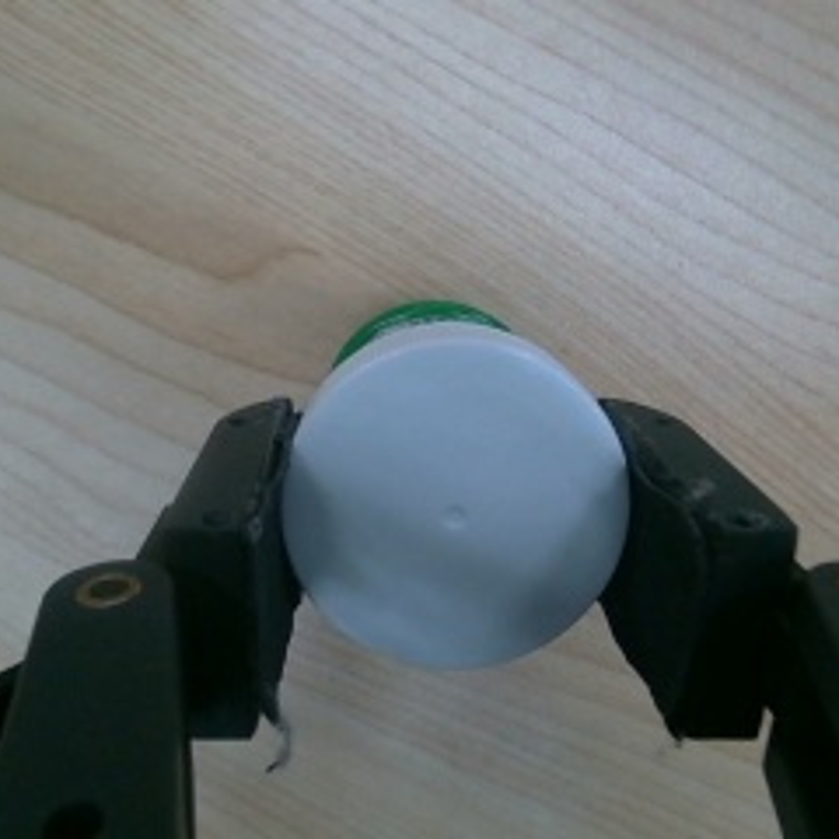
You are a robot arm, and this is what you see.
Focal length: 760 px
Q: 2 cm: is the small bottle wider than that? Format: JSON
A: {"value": true}
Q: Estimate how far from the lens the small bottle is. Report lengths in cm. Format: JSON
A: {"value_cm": 8.5}
